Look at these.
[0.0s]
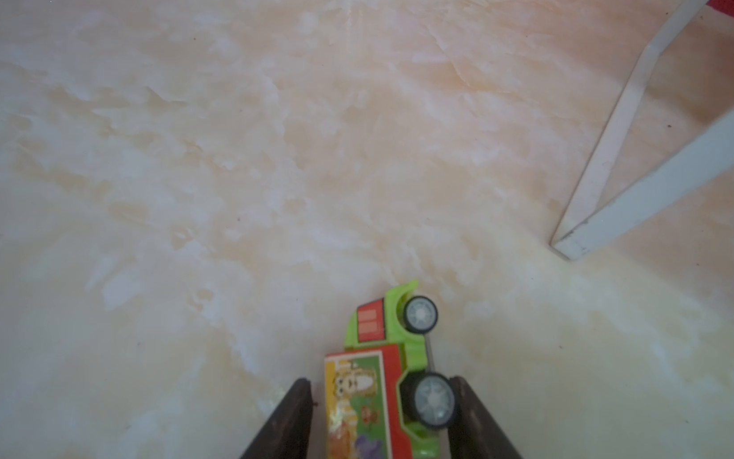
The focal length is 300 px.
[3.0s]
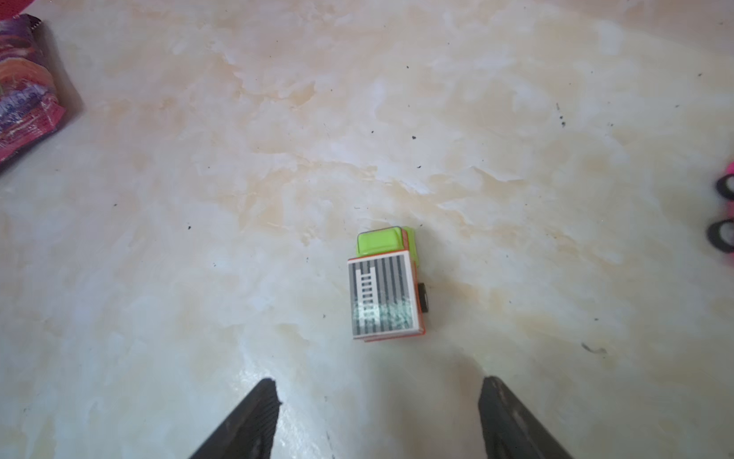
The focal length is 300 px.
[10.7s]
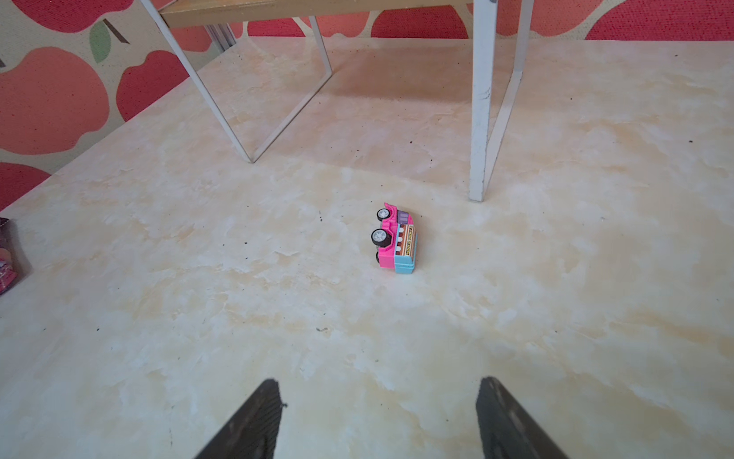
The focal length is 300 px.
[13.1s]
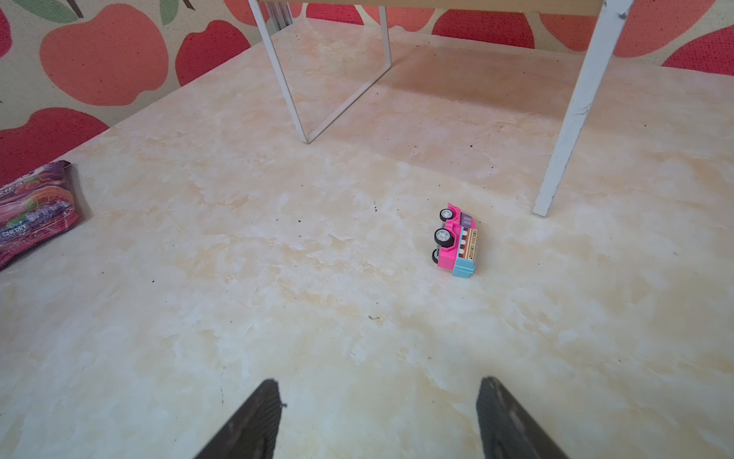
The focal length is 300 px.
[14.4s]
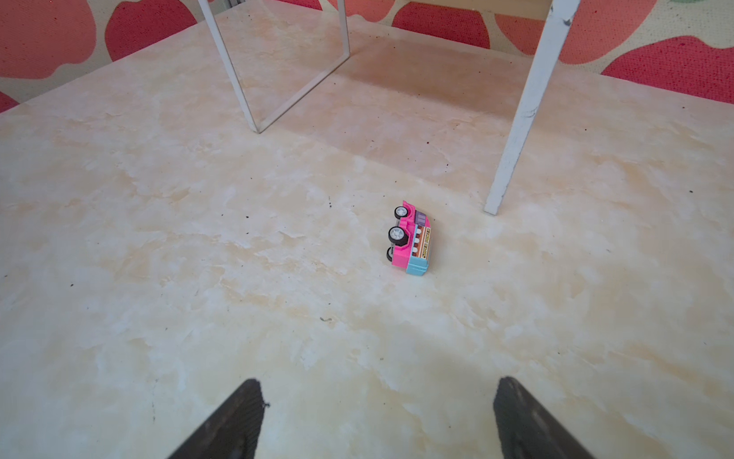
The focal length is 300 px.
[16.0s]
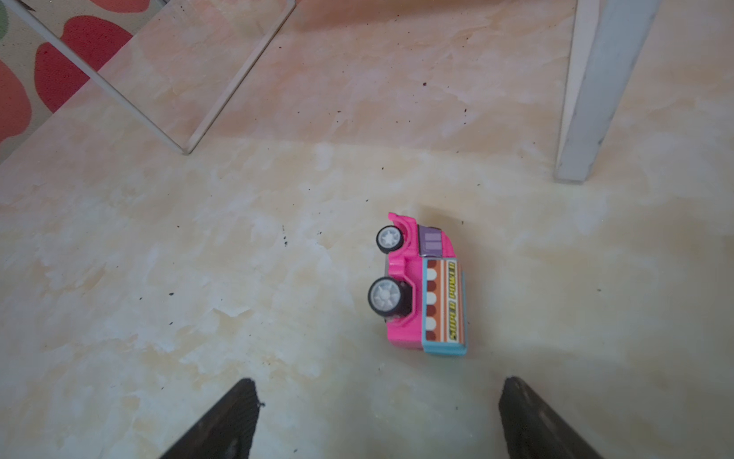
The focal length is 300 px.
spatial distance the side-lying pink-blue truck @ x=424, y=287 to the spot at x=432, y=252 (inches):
0.5
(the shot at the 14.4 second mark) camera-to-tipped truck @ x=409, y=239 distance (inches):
9.1
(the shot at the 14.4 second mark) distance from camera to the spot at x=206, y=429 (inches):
3.0
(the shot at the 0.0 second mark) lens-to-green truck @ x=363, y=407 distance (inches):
3.2
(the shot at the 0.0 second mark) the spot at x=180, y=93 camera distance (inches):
6.6
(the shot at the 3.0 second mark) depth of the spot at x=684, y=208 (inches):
5.2
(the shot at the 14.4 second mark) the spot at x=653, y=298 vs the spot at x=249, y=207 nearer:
spot at x=653, y=298
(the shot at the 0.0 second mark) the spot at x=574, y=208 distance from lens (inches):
6.0
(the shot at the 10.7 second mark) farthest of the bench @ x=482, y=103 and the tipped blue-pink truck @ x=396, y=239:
tipped blue-pink truck
